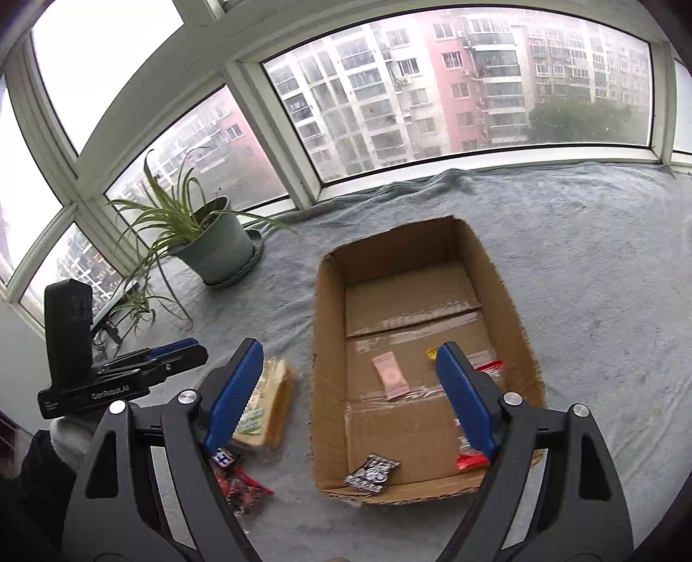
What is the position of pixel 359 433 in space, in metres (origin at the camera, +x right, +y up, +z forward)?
(0.012, -0.148, 0.215)

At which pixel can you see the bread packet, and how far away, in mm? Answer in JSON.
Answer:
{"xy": [270, 402], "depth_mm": 241}

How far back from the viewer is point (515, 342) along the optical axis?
0.178 m

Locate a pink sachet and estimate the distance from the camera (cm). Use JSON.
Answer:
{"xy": [391, 374], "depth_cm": 24.5}

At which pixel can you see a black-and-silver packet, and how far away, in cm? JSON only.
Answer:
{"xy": [373, 471], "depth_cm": 16.4}

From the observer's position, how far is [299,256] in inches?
17.08

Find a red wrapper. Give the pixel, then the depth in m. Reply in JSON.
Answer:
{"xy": [471, 460], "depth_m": 0.151}

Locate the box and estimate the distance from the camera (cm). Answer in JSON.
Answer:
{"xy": [328, 368], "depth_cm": 23.7}

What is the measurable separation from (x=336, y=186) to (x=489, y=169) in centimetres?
29.8

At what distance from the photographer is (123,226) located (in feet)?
2.145

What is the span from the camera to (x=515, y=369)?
176 mm

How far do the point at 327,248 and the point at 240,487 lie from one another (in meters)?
0.354

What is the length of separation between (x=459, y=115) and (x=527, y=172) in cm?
15.9

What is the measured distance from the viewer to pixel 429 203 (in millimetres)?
409

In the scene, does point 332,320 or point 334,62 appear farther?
point 334,62

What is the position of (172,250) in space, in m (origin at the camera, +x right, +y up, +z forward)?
(-0.307, 0.039, 0.397)

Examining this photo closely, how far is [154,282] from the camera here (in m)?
0.622

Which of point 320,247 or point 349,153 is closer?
point 320,247

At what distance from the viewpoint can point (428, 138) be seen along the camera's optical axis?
0.425 meters

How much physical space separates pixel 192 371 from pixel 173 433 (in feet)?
1.213

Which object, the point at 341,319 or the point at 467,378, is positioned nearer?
the point at 467,378

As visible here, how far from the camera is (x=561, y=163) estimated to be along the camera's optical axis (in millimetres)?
349
